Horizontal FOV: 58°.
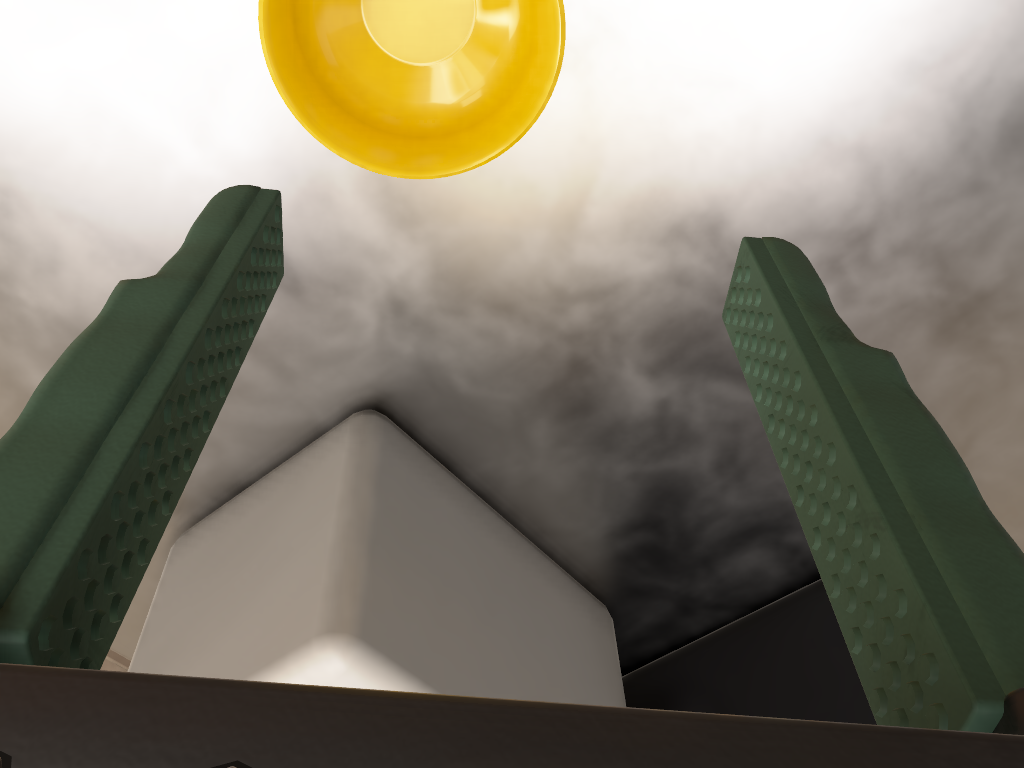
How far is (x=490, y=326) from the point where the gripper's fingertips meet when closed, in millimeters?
338

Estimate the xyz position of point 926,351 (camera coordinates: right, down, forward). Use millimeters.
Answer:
(236, -19, 525)

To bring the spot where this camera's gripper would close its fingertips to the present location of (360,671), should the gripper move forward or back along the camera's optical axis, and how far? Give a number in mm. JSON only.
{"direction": "forward", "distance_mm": 232}

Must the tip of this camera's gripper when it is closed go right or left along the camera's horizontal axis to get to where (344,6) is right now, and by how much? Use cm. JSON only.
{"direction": "left", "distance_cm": 7.1}

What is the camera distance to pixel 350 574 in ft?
1.397

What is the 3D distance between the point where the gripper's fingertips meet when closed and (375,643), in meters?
0.285

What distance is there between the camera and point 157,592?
1.780 feet

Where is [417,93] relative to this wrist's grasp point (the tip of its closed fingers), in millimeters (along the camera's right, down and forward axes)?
(-42, -107, 247)

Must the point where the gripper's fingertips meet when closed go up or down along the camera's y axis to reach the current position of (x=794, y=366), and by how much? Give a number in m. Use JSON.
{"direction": "down", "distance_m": 0.021}

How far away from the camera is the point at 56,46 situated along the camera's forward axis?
408 mm

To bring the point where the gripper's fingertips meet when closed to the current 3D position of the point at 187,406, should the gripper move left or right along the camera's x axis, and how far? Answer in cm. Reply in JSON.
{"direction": "left", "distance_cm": 4.0}

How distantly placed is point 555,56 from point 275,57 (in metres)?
0.111

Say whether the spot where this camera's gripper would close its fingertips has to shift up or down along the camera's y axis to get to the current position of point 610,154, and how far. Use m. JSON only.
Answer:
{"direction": "up", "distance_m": 0.088}

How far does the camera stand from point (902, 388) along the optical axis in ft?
0.408

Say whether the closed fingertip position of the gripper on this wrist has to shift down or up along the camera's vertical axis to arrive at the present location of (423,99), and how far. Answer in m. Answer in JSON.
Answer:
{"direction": "up", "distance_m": 0.105}

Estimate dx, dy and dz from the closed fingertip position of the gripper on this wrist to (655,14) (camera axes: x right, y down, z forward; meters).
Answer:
(0.064, -0.141, 0.242)

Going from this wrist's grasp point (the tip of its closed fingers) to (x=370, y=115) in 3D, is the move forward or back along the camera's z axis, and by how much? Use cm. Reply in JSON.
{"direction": "forward", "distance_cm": 24.2}

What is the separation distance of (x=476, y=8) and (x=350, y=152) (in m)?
0.084

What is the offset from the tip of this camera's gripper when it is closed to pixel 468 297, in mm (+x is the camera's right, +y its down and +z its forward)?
(-23, -23, 326)

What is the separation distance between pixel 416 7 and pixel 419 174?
72 millimetres
